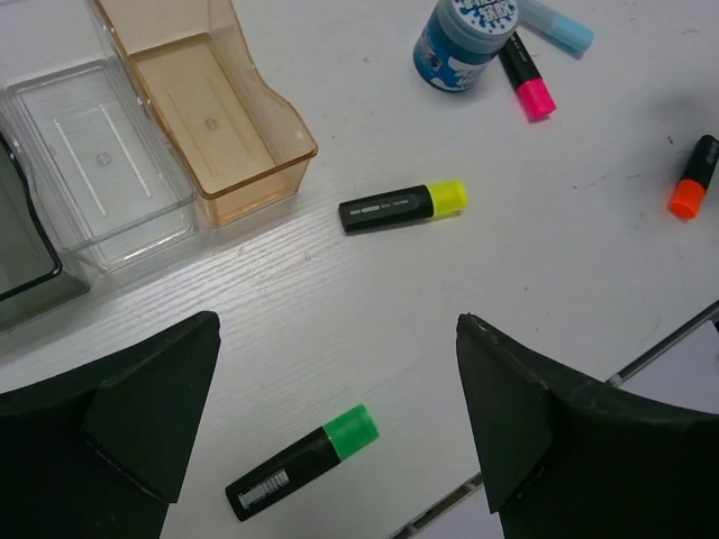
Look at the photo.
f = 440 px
For the green highlighter @ (301, 462), the width is 3cm.
Measured from the camera, the closer of the table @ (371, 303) and the amber box is the amber box.
From the camera's viewpoint, the closer of the yellow-tipped highlighter @ (402, 204) and the green highlighter @ (301, 462) is the green highlighter.
